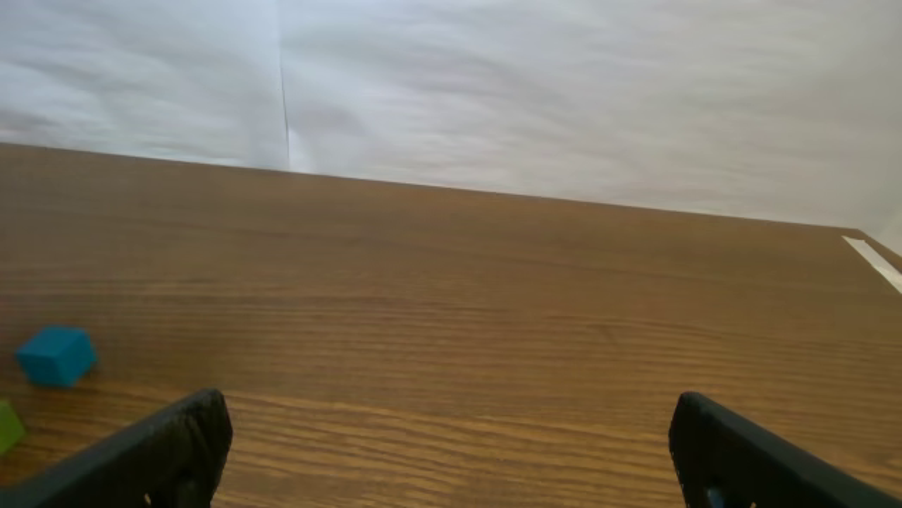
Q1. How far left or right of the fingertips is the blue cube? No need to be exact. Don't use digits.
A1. left by two hundred fifty-two millimetres

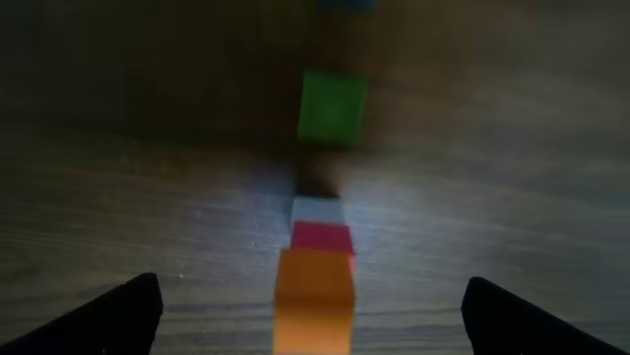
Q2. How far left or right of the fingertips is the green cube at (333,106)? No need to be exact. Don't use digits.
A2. right by six millimetres

